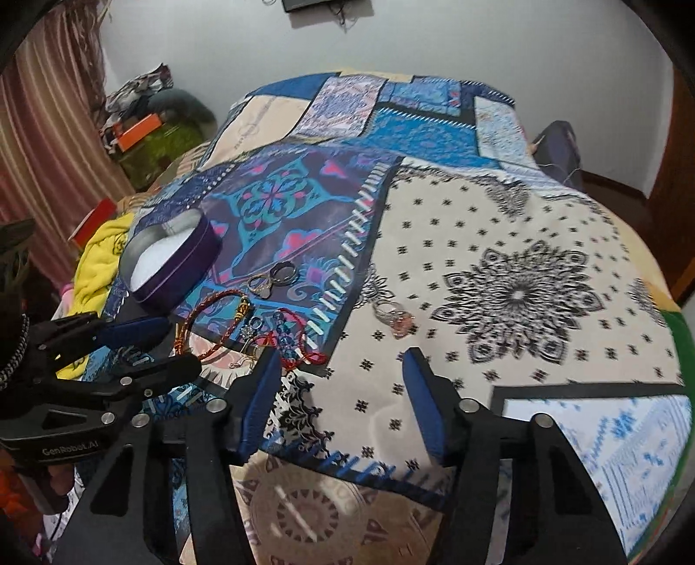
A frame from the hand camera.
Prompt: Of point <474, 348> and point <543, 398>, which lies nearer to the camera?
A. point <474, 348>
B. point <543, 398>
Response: B.

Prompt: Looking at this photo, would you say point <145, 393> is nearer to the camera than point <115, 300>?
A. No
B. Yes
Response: B.

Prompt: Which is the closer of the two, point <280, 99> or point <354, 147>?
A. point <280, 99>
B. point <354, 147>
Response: B.

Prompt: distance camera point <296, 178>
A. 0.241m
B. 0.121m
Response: A.

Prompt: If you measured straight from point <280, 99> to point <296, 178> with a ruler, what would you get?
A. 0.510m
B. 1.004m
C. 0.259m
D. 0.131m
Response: A.

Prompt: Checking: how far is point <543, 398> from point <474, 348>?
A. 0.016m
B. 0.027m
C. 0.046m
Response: C.

